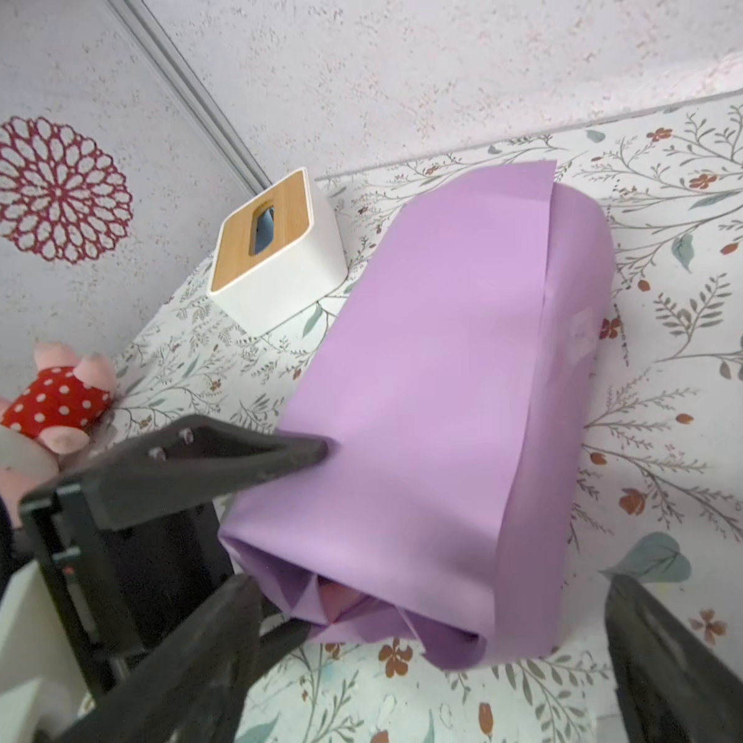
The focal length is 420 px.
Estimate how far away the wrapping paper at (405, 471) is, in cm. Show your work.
True size ≈ 22.4 cm
Endpoints: (378, 641), (454, 179)
Size in pixels = √((454 − 378)² + (641 − 179)²) = 468 px
Distance from the camera = focal length × true size / size in pixels = 420 × 22.4 / 468 = 20.1 cm
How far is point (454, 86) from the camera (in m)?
0.48
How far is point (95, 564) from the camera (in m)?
0.15
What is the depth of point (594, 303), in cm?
20.7
